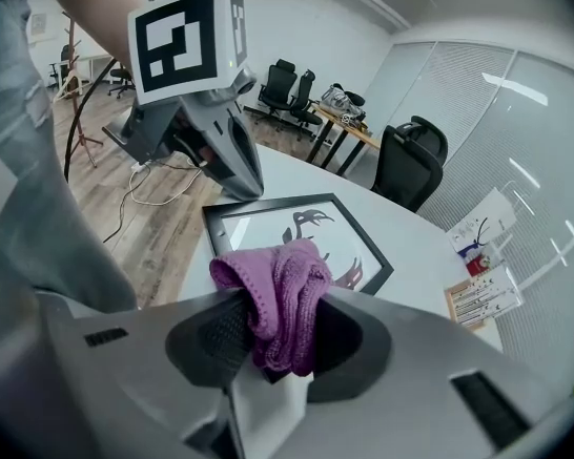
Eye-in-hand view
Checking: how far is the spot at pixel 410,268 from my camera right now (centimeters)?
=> 25 cm
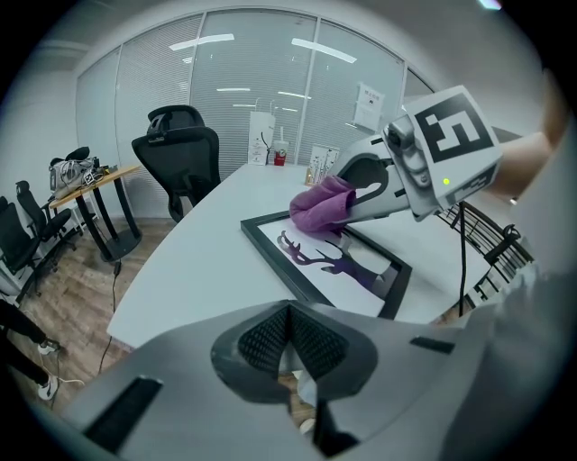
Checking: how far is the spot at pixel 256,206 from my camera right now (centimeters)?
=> 27 cm
